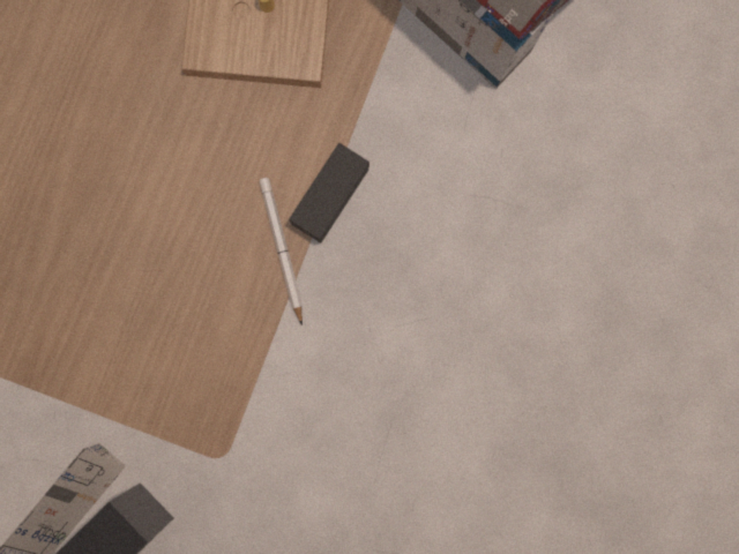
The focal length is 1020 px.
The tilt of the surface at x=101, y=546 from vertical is 90 deg.
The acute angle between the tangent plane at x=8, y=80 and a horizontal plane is 0 deg.
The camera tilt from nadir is 4 deg.
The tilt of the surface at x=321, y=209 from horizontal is 0 deg.
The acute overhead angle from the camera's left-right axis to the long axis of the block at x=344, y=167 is 57 deg.
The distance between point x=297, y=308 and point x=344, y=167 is 12.0 centimetres.
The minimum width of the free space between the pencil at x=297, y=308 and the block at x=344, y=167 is 0.8 centimetres.
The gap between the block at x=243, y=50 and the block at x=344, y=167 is 5.5 centimetres.
